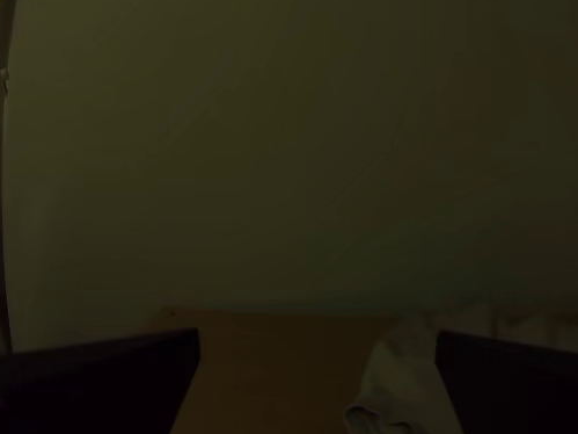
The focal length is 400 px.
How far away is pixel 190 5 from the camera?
551mm

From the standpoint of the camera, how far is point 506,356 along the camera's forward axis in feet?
0.219

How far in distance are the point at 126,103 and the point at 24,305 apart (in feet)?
1.443

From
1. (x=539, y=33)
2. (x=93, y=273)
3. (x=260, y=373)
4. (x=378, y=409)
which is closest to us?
(x=378, y=409)

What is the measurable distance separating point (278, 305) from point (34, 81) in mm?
590

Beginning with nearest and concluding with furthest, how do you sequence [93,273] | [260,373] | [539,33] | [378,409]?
[378,409], [260,373], [539,33], [93,273]

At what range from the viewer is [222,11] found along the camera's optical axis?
54.8 cm

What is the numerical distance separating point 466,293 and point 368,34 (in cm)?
41.9

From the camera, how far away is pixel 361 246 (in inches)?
22.71

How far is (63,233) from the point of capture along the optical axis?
2.031ft

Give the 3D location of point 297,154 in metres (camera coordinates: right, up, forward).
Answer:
(0.011, 0.088, 0.568)

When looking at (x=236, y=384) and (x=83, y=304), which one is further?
(x=83, y=304)

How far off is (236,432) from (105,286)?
0.423 m

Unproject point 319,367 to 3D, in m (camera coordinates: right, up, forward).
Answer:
(0.032, -0.166, 0.420)

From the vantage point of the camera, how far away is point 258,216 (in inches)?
22.99

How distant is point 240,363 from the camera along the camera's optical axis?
0.431 m

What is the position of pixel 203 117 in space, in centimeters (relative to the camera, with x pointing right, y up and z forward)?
(-12.7, 14.7, 57.3)

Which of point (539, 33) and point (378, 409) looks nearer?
point (378, 409)

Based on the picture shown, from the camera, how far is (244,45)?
1.814 feet

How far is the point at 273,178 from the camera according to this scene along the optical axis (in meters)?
0.575

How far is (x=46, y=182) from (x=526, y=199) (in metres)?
0.796

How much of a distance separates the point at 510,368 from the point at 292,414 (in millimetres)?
306

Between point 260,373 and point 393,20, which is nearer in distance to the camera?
point 260,373
